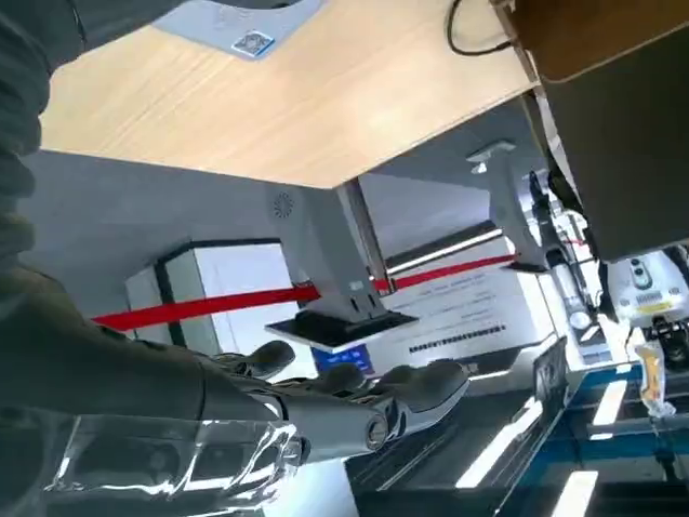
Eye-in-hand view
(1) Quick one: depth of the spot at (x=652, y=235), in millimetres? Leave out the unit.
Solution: 303
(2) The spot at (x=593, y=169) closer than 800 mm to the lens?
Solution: Yes
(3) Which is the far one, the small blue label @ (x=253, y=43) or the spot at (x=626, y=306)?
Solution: spot at (x=626, y=306)
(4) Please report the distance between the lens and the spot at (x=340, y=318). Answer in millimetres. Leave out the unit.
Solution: 1613
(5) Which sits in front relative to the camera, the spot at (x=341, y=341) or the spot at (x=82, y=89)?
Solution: spot at (x=82, y=89)
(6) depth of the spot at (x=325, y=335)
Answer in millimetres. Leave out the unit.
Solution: 1517
